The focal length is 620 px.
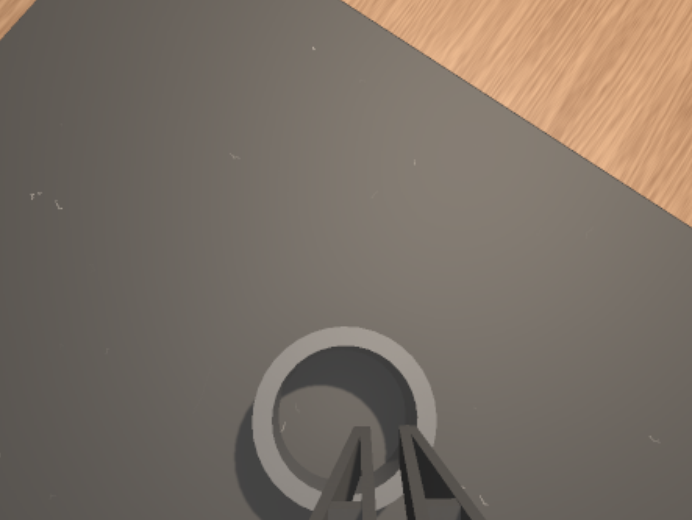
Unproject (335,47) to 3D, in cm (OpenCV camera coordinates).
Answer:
(-0.7, -14.2, 41.4)

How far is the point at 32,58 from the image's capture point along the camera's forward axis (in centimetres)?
40.4

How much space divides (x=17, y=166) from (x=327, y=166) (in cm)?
19.3

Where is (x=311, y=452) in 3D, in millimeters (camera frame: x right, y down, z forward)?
(-20, 113, 363)

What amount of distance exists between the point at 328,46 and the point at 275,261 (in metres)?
0.15

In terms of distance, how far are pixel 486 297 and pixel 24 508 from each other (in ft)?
0.97

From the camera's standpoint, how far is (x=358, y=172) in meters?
0.40

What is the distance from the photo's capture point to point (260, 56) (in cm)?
41.0

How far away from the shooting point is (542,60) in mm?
1095

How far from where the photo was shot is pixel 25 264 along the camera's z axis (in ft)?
1.24

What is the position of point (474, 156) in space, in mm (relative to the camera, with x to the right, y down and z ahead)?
(84, -68, 402)

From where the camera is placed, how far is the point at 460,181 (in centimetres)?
39.9

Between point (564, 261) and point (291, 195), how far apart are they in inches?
7.07

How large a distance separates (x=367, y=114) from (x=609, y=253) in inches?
7.12

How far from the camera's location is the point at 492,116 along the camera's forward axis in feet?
1.34

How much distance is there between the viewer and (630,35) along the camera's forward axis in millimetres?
1111

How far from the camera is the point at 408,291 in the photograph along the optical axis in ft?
1.26

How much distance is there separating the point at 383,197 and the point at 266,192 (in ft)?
0.24
